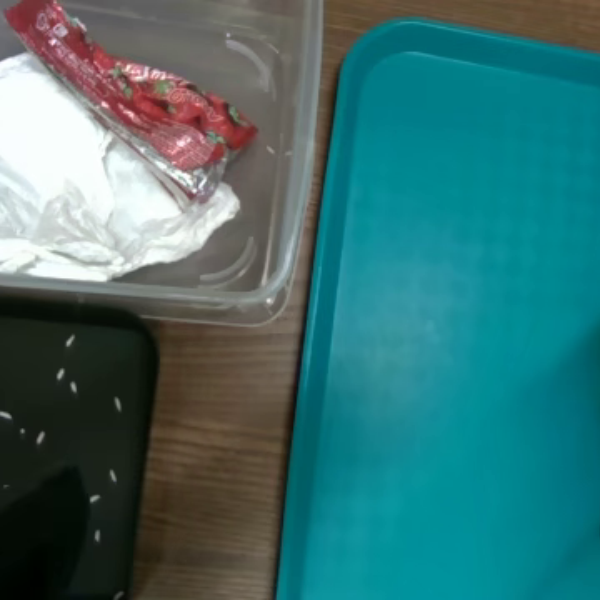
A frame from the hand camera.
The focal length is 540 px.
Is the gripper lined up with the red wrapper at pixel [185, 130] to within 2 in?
no

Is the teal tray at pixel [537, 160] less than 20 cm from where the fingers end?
no

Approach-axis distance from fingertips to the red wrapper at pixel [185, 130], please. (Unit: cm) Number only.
22

